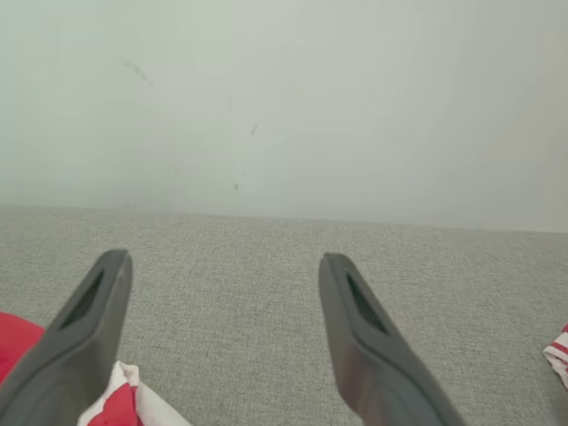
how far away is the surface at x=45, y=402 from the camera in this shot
6.5 centimetres

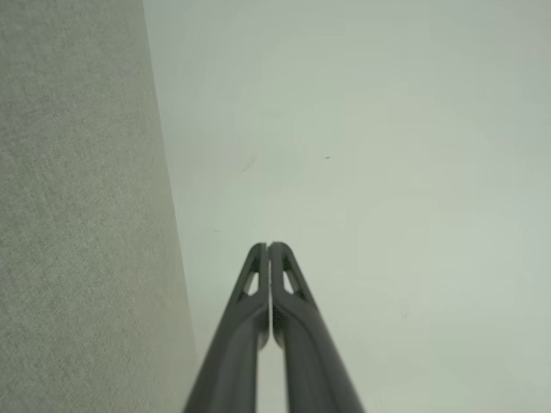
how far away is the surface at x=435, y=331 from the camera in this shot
90.5 centimetres

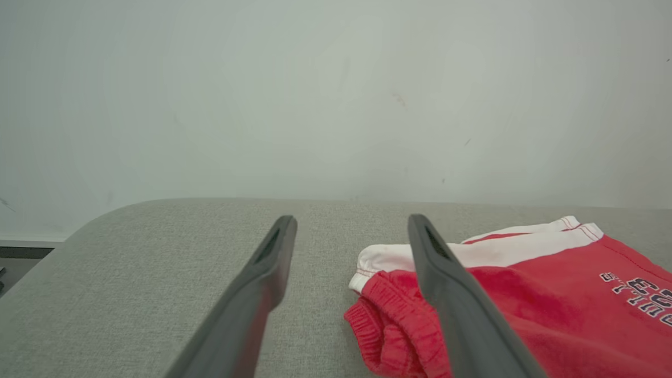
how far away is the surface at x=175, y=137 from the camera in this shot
57.6 centimetres

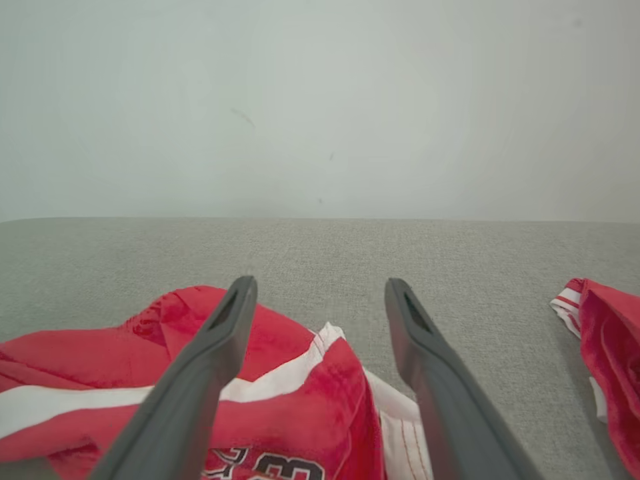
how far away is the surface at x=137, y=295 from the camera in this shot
28.6 centimetres

